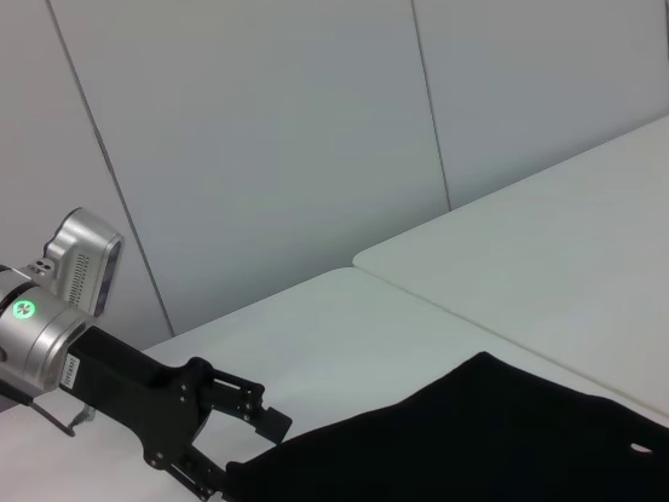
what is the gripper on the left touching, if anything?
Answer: the edge of a black cloth
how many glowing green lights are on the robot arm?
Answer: there's one glowing green light on the arm.
Is the surface at [167, 236] nearer the camera than the surface at [492, 167], or is it the reverse?
Answer: surface at [167, 236]
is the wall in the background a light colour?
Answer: yes, the wall is a pale grey or white.
